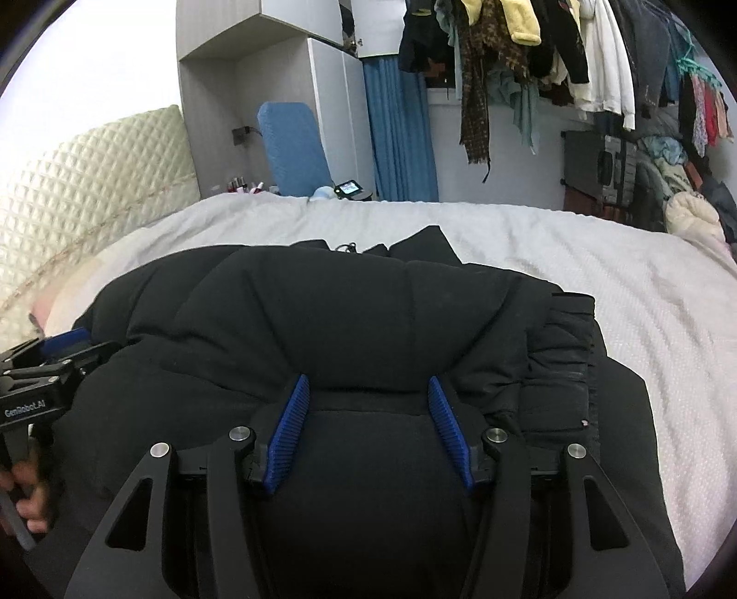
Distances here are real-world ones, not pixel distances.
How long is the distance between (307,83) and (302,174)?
493 millimetres

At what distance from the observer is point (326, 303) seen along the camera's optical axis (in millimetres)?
129

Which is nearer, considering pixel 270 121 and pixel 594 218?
pixel 594 218

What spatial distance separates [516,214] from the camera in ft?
1.671

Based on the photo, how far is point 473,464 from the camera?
0.061 metres

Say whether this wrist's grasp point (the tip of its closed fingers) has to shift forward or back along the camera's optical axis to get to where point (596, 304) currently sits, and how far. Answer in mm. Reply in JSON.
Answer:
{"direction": "forward", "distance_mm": 123}

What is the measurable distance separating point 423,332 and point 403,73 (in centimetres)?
193.7

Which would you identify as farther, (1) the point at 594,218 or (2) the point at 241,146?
(2) the point at 241,146

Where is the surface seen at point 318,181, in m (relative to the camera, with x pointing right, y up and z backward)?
(-0.192, 0.515, -1.071)

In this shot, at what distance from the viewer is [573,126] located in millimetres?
1225

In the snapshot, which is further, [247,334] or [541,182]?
[541,182]

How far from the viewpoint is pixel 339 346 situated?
0.410 feet

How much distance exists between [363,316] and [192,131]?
4.219 feet

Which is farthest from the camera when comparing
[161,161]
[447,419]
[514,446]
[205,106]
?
[205,106]

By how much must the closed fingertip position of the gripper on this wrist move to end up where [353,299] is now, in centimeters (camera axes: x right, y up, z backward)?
(-0.6, 4.0, -0.2)

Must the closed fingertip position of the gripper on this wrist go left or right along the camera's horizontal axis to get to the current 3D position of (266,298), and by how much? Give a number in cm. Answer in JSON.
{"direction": "left", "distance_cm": 4.8}

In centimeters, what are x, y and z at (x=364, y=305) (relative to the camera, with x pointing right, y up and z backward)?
(0.0, 0.1, -13.0)

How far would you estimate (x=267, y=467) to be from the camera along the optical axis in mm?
62

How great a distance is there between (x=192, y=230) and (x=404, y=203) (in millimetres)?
513

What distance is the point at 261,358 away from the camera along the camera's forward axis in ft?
0.399

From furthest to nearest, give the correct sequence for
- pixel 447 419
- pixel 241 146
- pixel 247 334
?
pixel 241 146, pixel 247 334, pixel 447 419

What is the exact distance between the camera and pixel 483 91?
32.82 inches

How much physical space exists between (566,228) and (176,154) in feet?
4.146

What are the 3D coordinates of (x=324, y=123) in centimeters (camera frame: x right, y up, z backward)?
(-19.2, 85.1, -110.1)

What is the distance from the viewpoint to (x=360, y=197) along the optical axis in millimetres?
927

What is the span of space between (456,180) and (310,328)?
78.15 inches

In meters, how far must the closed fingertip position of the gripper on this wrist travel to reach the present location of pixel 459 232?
0.392
